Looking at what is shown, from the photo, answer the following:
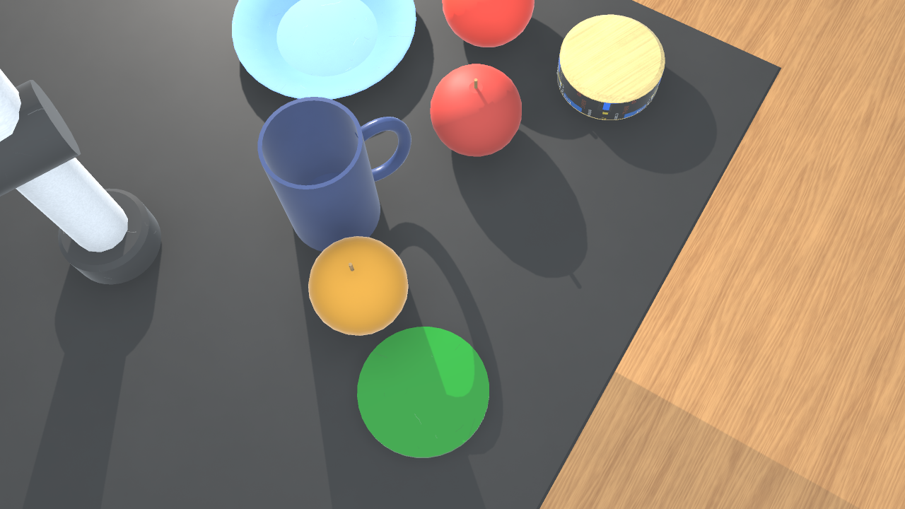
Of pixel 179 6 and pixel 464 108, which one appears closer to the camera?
pixel 464 108

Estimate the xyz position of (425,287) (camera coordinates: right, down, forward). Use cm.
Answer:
(-2.0, 2.5, 66.4)

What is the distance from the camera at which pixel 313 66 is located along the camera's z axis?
29.03 inches

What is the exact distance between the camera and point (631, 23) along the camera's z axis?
0.707m

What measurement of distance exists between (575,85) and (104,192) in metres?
0.366

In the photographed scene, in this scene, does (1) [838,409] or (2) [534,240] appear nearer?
(2) [534,240]

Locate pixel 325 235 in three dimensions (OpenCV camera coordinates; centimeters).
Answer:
(-9.5, -1.4, 64.5)

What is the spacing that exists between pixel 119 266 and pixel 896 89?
132.5 cm

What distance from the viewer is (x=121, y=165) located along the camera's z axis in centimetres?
71.2

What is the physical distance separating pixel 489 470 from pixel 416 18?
39.4cm

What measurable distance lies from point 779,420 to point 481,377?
0.792m

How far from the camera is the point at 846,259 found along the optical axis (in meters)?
1.351

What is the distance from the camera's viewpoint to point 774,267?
1.349m

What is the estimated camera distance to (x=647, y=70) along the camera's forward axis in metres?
0.690

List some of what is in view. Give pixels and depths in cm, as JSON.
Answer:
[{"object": "coaster", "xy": [423, 392], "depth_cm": 62.9}, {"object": "mug", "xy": [319, 156], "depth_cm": 67.1}]

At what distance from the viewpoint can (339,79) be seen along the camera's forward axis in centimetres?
72.7

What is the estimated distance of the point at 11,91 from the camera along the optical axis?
1.641 ft

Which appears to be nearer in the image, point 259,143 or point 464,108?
point 259,143
